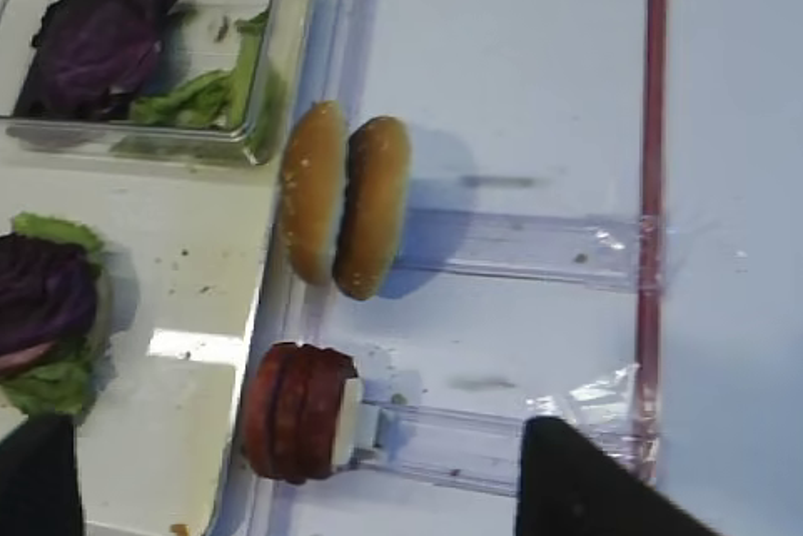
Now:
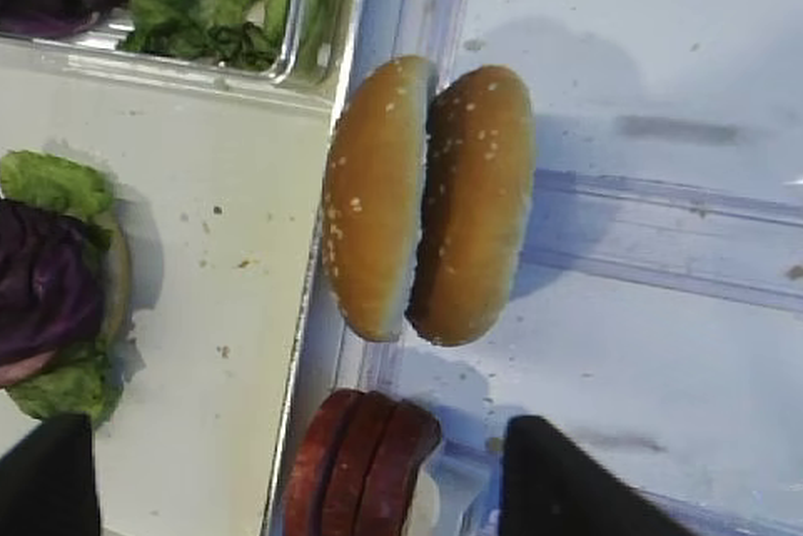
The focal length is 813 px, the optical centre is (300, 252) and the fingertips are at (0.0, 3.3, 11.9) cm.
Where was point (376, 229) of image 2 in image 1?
[319, 177]
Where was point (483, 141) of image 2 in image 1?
[380, 142]
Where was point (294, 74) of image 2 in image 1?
[249, 144]
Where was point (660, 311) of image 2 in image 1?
[498, 292]
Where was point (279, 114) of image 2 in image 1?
[234, 185]
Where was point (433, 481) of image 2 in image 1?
[356, 393]
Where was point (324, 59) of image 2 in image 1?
[266, 150]
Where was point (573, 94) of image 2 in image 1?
[430, 164]
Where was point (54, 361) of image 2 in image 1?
[51, 352]
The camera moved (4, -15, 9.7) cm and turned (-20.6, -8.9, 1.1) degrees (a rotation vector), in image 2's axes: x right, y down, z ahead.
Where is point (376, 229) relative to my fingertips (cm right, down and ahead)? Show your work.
Same point in image 1: (319, 177)
Lens distortion: small
Corrected for the turn = (319, 177) rotated by (20.6, 8.9, -1.1) degrees = (453, -149)
Parallax in y = -149 - 229 = -378 px
Pixels from centre = -149 - 252 = -401 px
Depth = (focal length * move down - pixels from centre * move ahead) / parallax = (813 * (-15) - (-401) * 9.7) / (-378) = (-12195 - (-3889.7)) / (-378) = -8305.3 / (-378) = 22.0 cm
Right of the camera = (x - centre x) * depth / focal length = (376 - 300) * 22.0 / 813 = 2.1 cm
Down from the camera = (y - centre y) * depth / focal length = (229 - 252) * 22.0 / 813 = -0.6 cm
From the fingertips = (right, down, depth) - fingertips = (2.1, -0.6, 22.0) - (0.0, 3.3, 11.9) = (2.1, -3.9, 10.1) cm
Is that point where the fingertips would close? no
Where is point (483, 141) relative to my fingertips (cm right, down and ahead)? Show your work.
Same point in image 1: (380, 142)
Lens distortion: small
Corrected for the turn = (380, 142) rotated by (20.6, 8.9, -1.1) degrees = (525, -199)
Parallax in y = -199 - 141 = -340 px
Pixels from centre = -199 - 252 = -451 px
Depth = (focal length * move down - pixels from centre * move ahead) / parallax = (813 * (-15) - (-451) * 9.7) / (-340) = (-12195 - (-4374.7)) / (-340) = -7820.3 / (-340) = 23.0 cm
Right of the camera = (x - centre x) * depth / focal length = (483 - 300) * 23.0 / 813 = 5.2 cm
Down from the camera = (y - centre y) * depth / focal length = (141 - 252) * 23.0 / 813 = -3.1 cm
From the fingertips = (right, down, depth) - fingertips = (5.2, -3.1, 23.0) - (0.0, 3.3, 11.9) = (5.2, -6.4, 11.1) cm
Is that point where the fingertips would close? no
